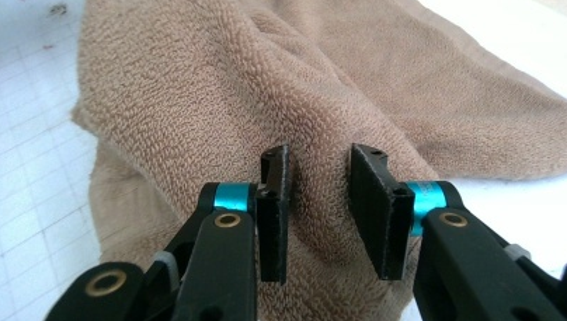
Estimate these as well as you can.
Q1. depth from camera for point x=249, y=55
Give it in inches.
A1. 4.9 inches

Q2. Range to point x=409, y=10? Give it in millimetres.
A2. 261 millimetres

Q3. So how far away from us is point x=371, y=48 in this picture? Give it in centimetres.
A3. 24.1 centimetres

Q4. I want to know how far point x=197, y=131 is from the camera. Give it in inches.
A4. 5.0 inches

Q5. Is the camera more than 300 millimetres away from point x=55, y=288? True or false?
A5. false

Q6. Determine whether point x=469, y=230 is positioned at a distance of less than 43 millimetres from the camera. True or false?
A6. false

